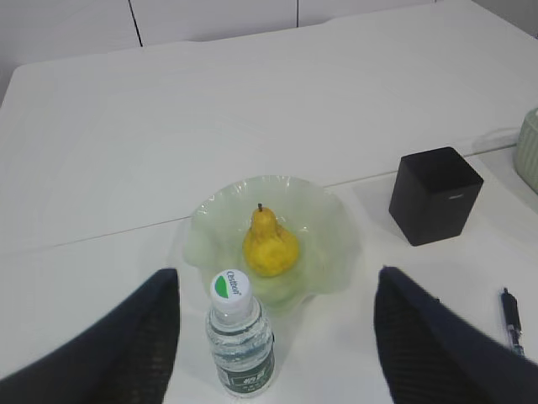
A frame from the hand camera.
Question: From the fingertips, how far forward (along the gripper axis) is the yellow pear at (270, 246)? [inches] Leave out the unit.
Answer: 13.4

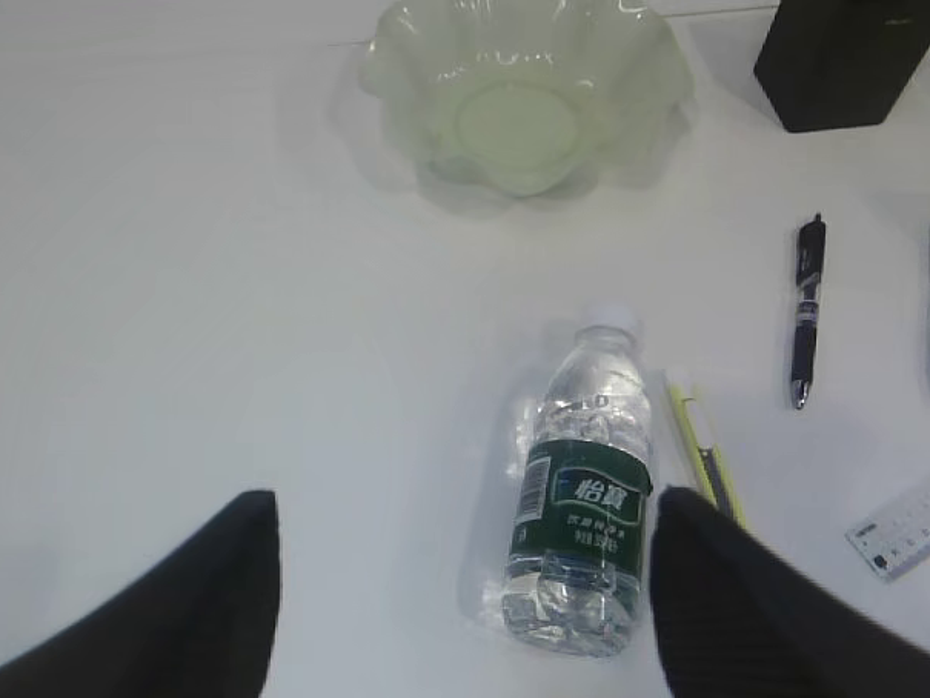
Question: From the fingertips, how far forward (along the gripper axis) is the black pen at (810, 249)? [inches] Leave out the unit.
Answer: 14.5

